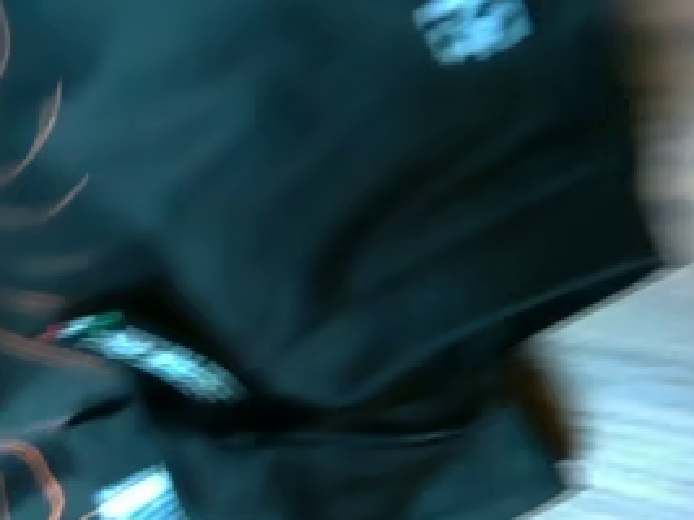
Query: camera to pixel 599,162 distance pls
(Unit: centimetres)
Result: Relative to the camera, pixel 599,162 sits at a depth of 14.0 cm.
Query: At what distance from the camera does pixel 450,144 appear? (Unit: centimetres)
Result: The distance from the camera to pixel 450,144 is 13.8 cm.
Query: does pixel 534,120 exceed 33 cm in distance from the camera
Result: no
